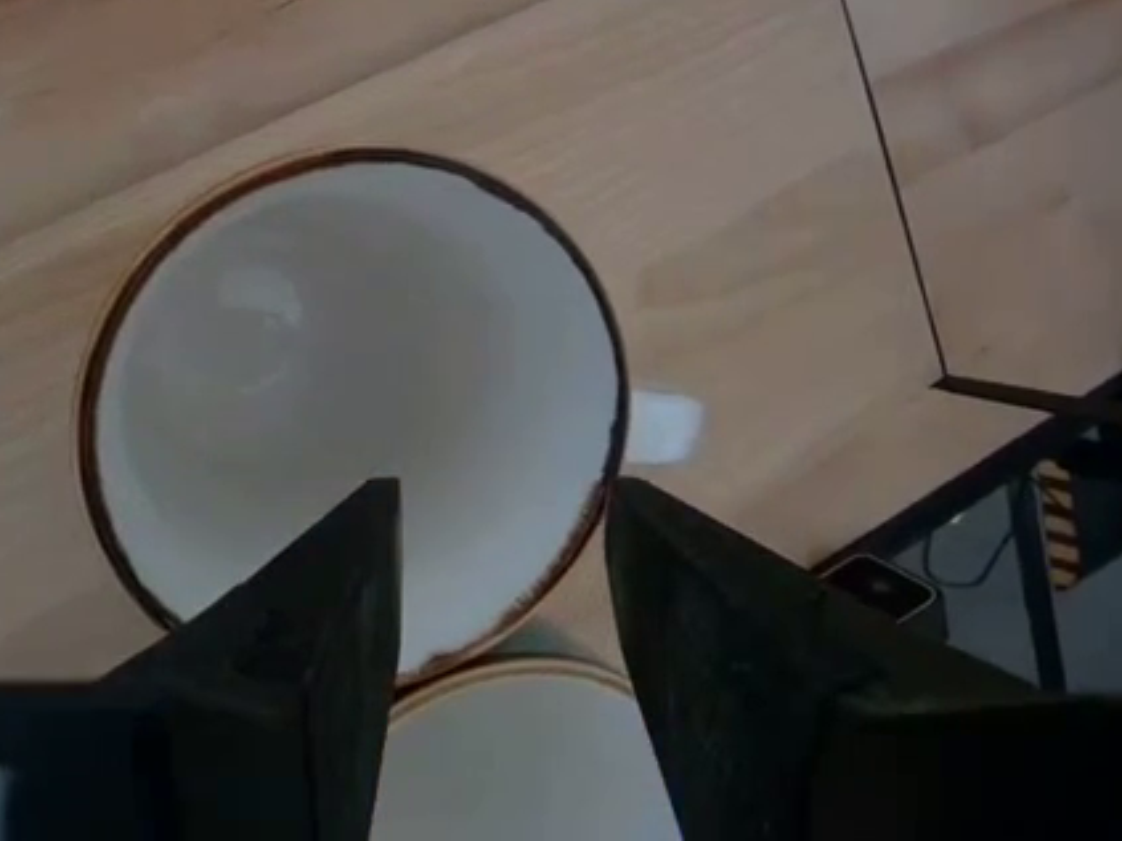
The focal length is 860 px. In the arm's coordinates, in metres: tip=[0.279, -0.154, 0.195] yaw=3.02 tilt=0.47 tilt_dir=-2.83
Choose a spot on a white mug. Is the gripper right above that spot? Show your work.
White mug: at (285, 319)
Spot straight below the gripper: (242, 356)
Error right in the image ~ 0.012 m
Error up in the image ~ 0.011 m
Image right, in the arm's axes = (cos(yaw), sin(yaw)) = (cos(3.02), sin(3.02)) = (-0.993, 0.121)
Image up, in the arm's axes = (-sin(yaw), cos(yaw)) = (-0.121, -0.993)
Move = error right * image right + error up * image up = 0.012 * (-0.993, 0.121) + 0.011 * (-0.121, -0.993) = (-0.013, -0.009) m
Target = tip + move = (0.279, -0.154) + (-0.013, -0.009) = (0.266, -0.163) m
Length of the move = sqrt((-0.013)**2 + (-0.009)**2) = 0.016 m
Lined up (within 0.02 m)? 0.016 < 0.02, so yes
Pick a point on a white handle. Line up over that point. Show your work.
White handle: at (669, 417)
Spot straight below the gripper: (242, 356)
Error right in the image ~ 0.151 m
Error up in the image ~ -0.030 m
Image right, in the arm's axes = (cos(yaw), sin(yaw)) = (cos(3.02), sin(3.02)) = (-0.993, 0.121)
Image up, in the arm's axes = (-sin(yaw), cos(yaw)) = (-0.121, -0.993)
Move = error right * image right + error up * image up = 0.151 * (-0.993, 0.121) + (-0.030) * (-0.121, -0.993) = (-0.146, 0.048) m
Target = tip + move = (0.279, -0.154) + (-0.146, 0.048) = (0.133, -0.106) m
Length of the move = sqrt((-0.146)**2 + 0.048**2) = 0.154 m
Lined up already (within 0.02 m)? 0.154 >= 0.02, so no
